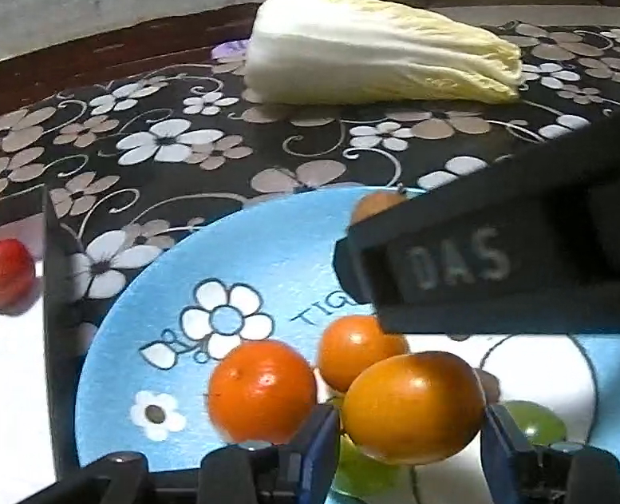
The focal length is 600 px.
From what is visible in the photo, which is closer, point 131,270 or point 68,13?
point 131,270

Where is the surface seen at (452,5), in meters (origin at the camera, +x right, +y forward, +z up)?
(0.552, 2.266, 1.020)

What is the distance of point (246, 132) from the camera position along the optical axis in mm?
418

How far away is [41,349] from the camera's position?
26.1 centimetres

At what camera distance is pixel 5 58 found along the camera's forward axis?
1.585m

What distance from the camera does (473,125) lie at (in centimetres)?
40.1

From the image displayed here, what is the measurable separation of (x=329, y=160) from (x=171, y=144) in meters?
0.117

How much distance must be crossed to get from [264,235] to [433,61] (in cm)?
21.0

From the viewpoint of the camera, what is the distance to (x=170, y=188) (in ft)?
1.195

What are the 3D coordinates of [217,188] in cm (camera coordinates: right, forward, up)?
(-5.7, 36.0, 3.8)

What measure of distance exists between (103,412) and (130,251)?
130mm

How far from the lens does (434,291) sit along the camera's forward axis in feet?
0.257

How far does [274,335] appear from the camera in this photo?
252 mm

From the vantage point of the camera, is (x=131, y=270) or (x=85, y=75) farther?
(x=85, y=75)

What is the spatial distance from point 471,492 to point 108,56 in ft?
5.776

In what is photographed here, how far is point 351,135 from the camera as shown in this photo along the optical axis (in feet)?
1.314

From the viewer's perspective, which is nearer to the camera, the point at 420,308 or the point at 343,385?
the point at 420,308

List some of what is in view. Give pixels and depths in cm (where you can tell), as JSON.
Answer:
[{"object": "blue plate", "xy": [134, 339], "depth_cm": 23.0}, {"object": "oval orange fruit", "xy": [413, 408], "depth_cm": 13.9}, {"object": "green fruit", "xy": [537, 422]}]
